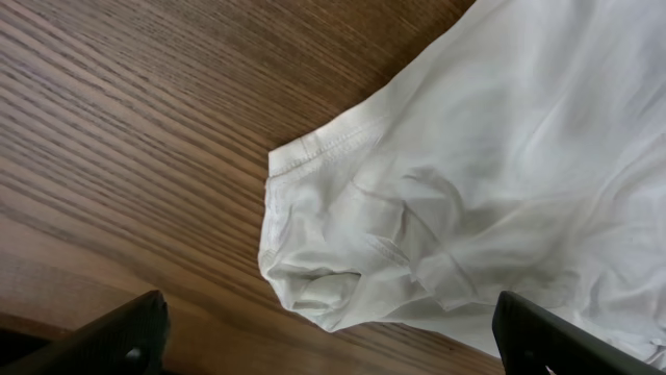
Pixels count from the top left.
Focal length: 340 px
left/right shift for the garment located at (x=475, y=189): right: 8 cm
the garment observed depth: 19 cm
